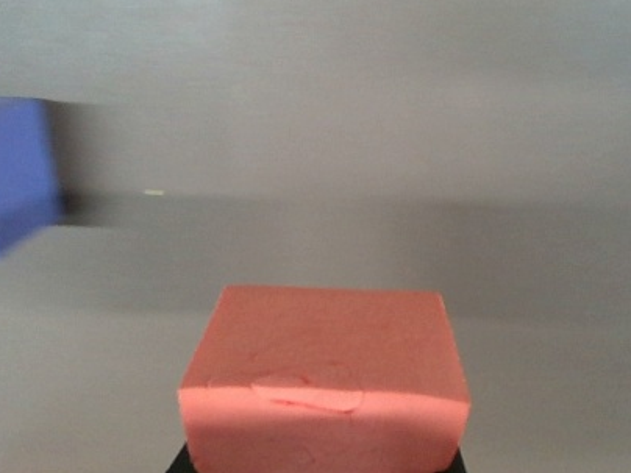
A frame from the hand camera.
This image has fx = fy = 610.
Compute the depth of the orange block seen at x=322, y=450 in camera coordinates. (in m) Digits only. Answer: 0.127
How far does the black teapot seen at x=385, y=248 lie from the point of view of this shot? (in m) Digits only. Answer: not in this picture
